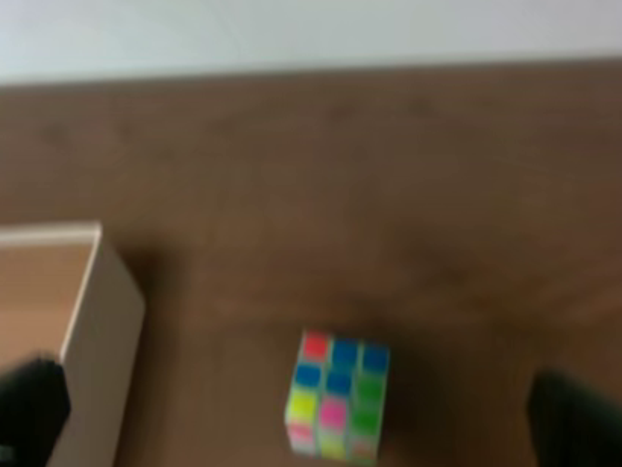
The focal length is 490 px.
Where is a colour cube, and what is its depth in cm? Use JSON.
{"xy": [336, 399], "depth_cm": 28.8}
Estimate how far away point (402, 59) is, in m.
0.582
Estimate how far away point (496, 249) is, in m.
0.413
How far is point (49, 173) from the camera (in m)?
0.518
